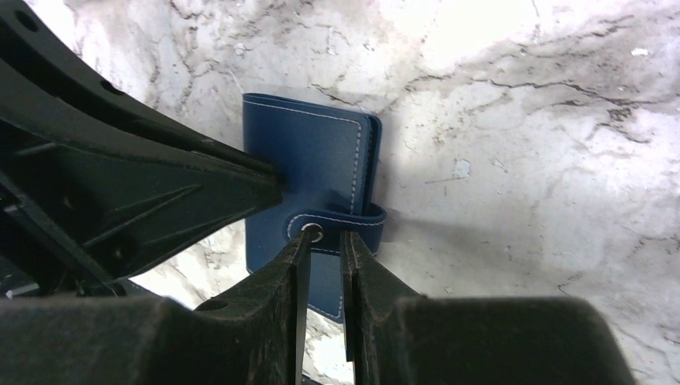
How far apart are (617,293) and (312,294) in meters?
0.13

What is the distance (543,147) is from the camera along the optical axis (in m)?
0.12

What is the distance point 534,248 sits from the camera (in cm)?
13.4

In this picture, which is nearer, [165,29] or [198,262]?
[165,29]

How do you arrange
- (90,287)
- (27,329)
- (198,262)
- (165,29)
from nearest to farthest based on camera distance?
(27,329), (90,287), (165,29), (198,262)

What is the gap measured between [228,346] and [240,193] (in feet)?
0.37

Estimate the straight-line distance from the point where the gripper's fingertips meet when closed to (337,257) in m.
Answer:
0.02

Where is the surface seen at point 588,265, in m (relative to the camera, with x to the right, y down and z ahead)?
(0.090, 0.026, 0.126)

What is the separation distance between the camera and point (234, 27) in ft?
0.59

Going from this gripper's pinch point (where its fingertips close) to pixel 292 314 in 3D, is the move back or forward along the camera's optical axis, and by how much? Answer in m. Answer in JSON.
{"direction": "back", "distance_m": 0.061}

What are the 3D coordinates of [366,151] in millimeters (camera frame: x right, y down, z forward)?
(10, -18, 147)

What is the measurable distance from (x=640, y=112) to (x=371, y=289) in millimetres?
99

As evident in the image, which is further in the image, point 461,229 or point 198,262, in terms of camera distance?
point 198,262

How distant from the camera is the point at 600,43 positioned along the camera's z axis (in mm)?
105

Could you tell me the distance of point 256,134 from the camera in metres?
0.18

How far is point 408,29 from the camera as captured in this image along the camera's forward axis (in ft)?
0.44

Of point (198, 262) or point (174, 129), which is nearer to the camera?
point (174, 129)

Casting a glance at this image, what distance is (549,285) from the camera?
0.14 m

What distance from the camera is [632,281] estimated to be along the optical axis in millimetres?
120

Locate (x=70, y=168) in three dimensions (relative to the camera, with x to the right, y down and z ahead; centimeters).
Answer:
(-9.8, -0.9, 12.4)

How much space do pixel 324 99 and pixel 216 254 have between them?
6.12 inches

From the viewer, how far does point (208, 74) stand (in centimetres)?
20.3

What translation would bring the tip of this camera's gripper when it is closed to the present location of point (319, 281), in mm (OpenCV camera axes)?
(-5, 25, 26)

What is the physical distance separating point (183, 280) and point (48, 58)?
216 mm

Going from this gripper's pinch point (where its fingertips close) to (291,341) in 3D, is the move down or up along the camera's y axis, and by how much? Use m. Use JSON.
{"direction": "down", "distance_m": 0.018}

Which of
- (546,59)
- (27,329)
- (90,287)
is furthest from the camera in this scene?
(90,287)

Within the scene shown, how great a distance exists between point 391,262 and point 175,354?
0.481ft
